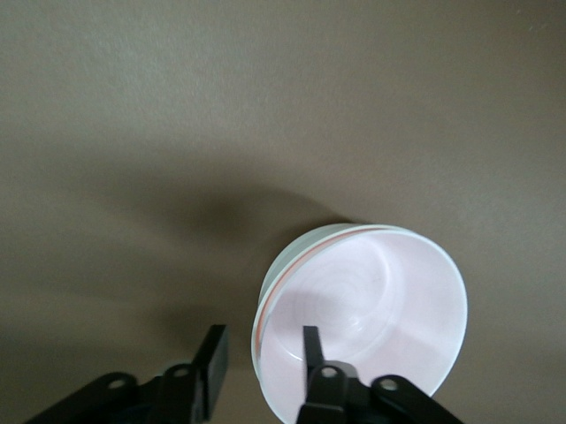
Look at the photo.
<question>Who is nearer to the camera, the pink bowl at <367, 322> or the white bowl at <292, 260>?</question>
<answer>white bowl</answer>
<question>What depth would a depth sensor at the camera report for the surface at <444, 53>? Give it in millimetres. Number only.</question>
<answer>200</answer>
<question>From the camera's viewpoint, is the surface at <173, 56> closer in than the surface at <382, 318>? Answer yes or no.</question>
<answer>yes</answer>
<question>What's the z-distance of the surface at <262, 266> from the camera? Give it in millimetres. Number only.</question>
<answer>211</answer>
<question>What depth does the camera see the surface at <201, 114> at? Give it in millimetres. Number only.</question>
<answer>178</answer>
